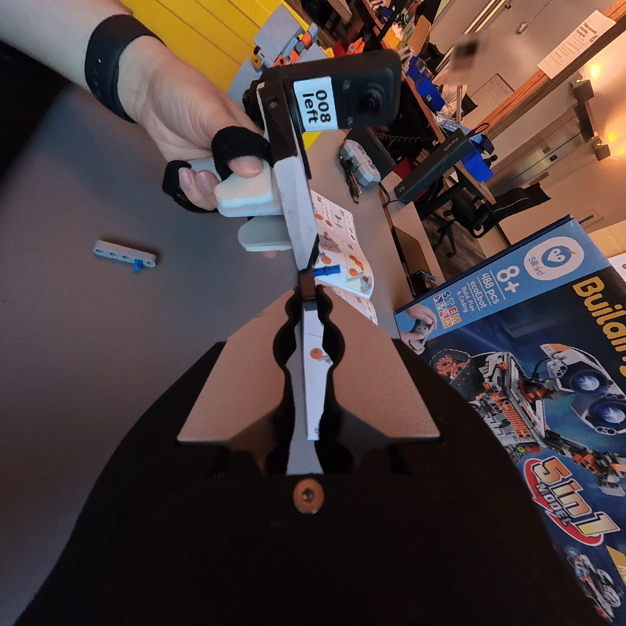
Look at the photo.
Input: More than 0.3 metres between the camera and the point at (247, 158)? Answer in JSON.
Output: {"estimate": false}
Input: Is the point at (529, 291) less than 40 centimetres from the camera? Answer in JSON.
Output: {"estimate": true}
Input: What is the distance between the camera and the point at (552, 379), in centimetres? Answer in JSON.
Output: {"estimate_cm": 24.5}
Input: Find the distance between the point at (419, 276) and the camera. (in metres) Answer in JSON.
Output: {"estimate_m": 0.522}
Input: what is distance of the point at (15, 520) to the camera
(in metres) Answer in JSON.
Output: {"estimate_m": 0.123}
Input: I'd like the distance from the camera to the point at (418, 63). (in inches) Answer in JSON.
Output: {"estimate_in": 96.6}
